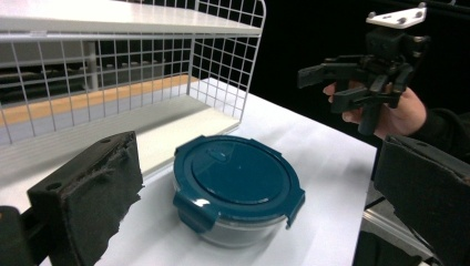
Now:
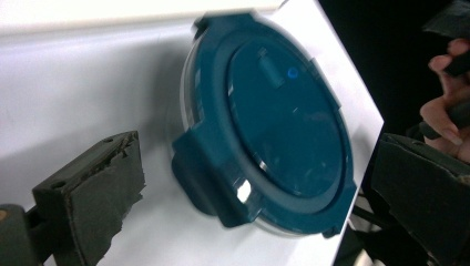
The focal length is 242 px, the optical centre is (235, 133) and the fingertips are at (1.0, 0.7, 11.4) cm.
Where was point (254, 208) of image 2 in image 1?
[215, 212]
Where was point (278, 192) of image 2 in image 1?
[236, 205]
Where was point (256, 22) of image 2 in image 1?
[206, 138]
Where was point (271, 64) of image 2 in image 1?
[217, 152]
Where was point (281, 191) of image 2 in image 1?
[237, 204]
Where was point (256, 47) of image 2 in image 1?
[206, 149]
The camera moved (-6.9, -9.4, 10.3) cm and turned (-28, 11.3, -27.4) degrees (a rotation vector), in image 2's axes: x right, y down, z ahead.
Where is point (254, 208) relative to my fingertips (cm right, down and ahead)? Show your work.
In image 1: (215, 212)
Lens distortion: small
Without the rotation = (215, 212) rotated by (28, -11.3, 27.4) degrees = (161, 65)
Shift in y = 65 - 208 = -143 px
Pixels from centre = 65 - 133 = -68 px
Depth = (focal length * move down - pixels from centre * move ahead) / shift = (242 * (-9.4) - (-68) * 10.3) / (-143) = (-2274.8 - (-700.4)) / (-143) = -1574.4 / (-143) = 11.0 cm
Right of the camera = (x - centre x) * depth / focal length = (254 - 235) * 11.0 / 242 = 0.9 cm
Down from the camera = (y - centre y) * depth / focal length = (208 - 133) * 11.0 / 242 = 3.4 cm
From the fingertips = (right, down, depth) - fingertips = (0.9, 3.4, 11.0) - (1.0, 0.7, 11.4) = (-0.1, 2.7, -0.4) cm
Would closing now pinch that exact spot? no
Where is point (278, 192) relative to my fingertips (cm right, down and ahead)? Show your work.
In image 1: (236, 205)
Lens distortion: small
Without the rotation = (236, 205) rotated by (28, -11.3, 27.4) degrees = (184, 69)
Shift in y = 69 - 192 = -123 px
Pixels from centre = 69 - 133 = -64 px
Depth = (focal length * move down - pixels from centre * move ahead) / shift = (242 * (-9.4) - (-64) * 10.3) / (-123) = (-2274.8 - (-659.2)) / (-123) = -1615.6 / (-123) = 13.1 cm
Right of the camera = (x - centre x) * depth / focal length = (278 - 235) * 13.1 / 242 = 2.3 cm
Down from the camera = (y - centre y) * depth / focal length = (192 - 133) * 13.1 / 242 = 3.2 cm
From the fingertips = (right, down, depth) - fingertips = (2.3, 3.2, 13.1) - (1.0, 0.7, 11.4) = (1.3, 2.5, 1.7) cm
Would closing now pinch that exact spot? no
